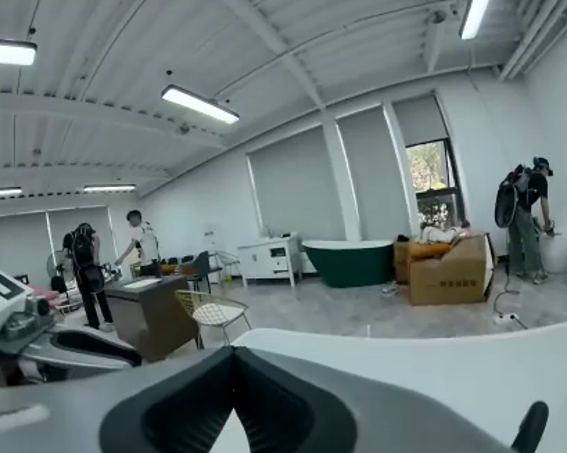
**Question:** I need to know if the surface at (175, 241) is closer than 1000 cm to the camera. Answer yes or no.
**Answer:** Yes

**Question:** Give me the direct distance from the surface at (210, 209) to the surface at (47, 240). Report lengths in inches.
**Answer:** Around 164.1 in

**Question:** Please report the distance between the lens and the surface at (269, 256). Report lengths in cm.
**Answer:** Around 337.4 cm

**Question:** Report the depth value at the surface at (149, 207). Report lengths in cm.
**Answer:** Around 508.9 cm

